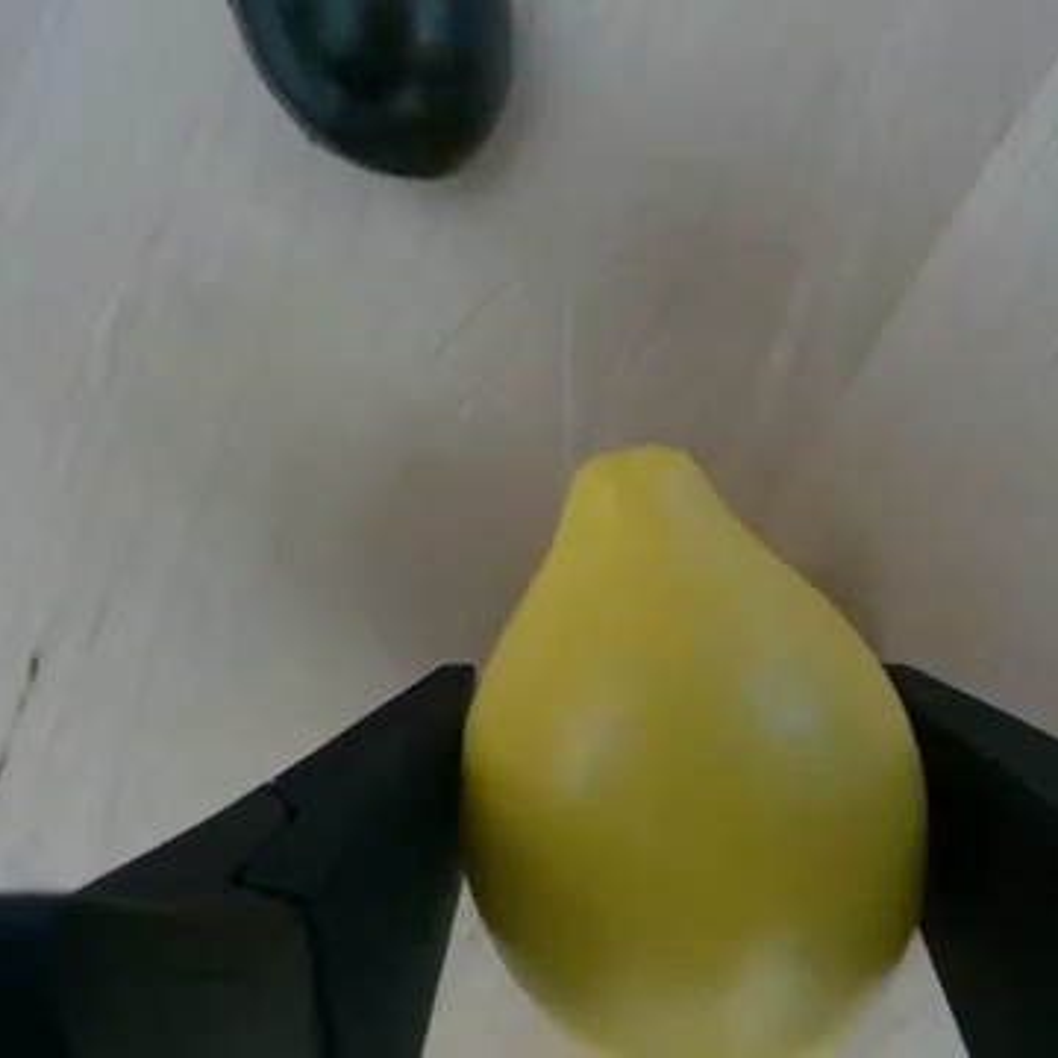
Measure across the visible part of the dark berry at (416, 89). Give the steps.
Actual size ≈ 2.2 cm
Opposite edges: (268, 89), (506, 89)
Apparent size = 506 − 268 = 238 px
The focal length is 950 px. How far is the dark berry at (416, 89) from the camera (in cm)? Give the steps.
Distance = focal length × actual size ÷ apparent size = 950 × 2.2 ÷ 238 = 8.8 cm
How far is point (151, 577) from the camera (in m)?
0.108
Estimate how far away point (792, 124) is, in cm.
9.6
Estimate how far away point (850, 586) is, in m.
0.106
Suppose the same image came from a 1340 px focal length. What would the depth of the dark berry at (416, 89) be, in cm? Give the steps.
Distance = focal length × actual size ÷ apparent size = 1340 × 2.2 ÷ 238 = 12.4 cm
